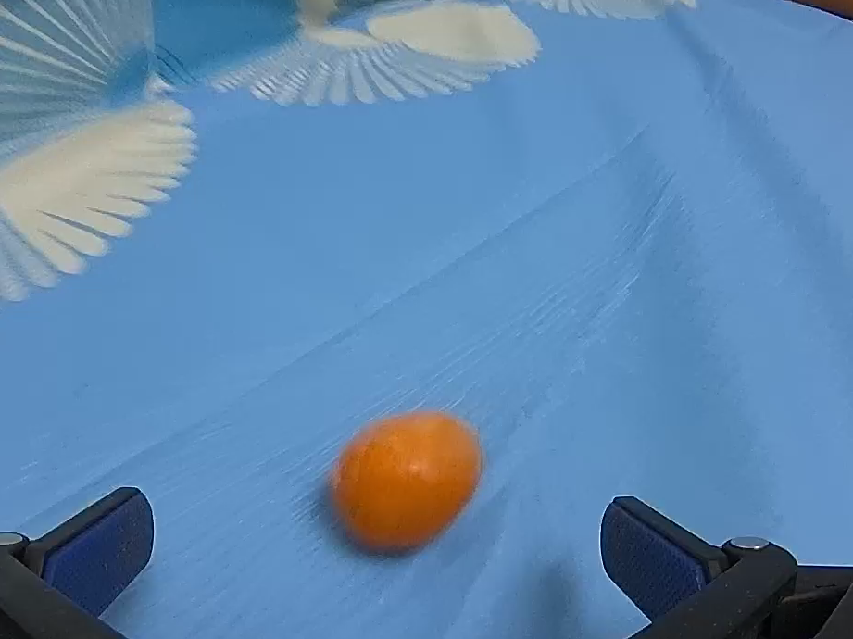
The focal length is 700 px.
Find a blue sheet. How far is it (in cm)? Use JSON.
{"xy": [735, 260], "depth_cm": 26.4}
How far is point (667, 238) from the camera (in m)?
0.277
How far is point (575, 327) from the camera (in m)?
0.236
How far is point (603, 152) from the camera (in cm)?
34.1
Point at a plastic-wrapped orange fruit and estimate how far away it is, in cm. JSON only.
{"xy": [411, 469], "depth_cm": 16.3}
